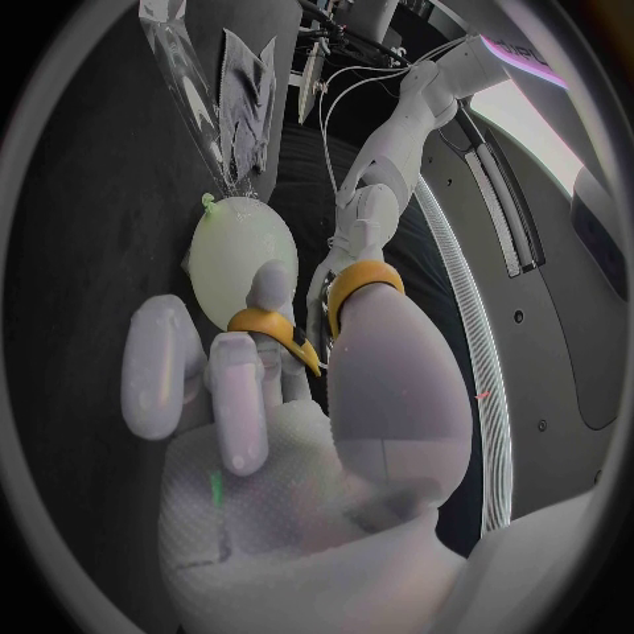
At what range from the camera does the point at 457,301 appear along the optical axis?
1.33 metres

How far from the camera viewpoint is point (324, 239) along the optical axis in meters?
1.06

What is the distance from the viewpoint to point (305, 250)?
1013mm

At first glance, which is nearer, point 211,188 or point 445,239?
point 211,188

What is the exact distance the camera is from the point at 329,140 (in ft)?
6.14

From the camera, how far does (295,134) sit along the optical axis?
171.2 cm

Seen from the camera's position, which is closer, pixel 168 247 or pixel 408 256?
pixel 168 247

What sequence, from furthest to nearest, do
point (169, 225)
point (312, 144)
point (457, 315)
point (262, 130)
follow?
point (312, 144) > point (457, 315) > point (262, 130) > point (169, 225)

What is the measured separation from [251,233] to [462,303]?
5.929 feet

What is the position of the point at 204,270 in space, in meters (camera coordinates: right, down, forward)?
(-0.123, -0.042, 0.179)

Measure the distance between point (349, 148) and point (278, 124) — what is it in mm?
2035

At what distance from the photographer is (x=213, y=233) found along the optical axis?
0.17 metres

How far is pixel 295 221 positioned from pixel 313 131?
5.516ft

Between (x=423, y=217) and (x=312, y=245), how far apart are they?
1.64 metres

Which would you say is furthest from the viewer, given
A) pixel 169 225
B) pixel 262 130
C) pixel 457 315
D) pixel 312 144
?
pixel 312 144

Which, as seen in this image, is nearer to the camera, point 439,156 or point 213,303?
point 213,303

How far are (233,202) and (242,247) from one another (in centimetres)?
4.7

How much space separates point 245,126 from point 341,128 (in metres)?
2.45

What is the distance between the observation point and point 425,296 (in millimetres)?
1223

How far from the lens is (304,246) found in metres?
1.02

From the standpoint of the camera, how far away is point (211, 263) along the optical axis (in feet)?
0.57

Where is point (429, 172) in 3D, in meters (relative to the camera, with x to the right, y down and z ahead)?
(1.505, -1.471, 1.701)

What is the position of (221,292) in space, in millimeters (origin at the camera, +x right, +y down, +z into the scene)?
(-104, -21, 187)
